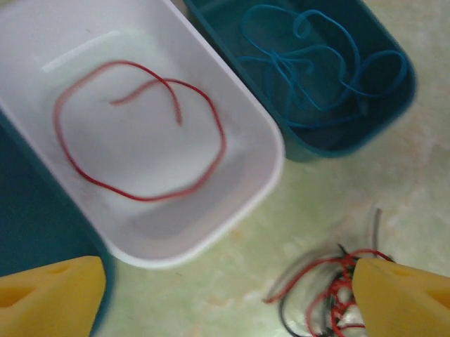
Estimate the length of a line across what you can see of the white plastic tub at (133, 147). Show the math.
Actual size ≈ 16.1 cm
Edge pixels: (50, 170), (209, 46)
Apparent size = sqrt((209 - 50)^2 + (170 - 46)^2) = 202 px
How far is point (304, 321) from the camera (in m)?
0.262
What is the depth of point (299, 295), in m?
0.267
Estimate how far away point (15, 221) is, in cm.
23.5
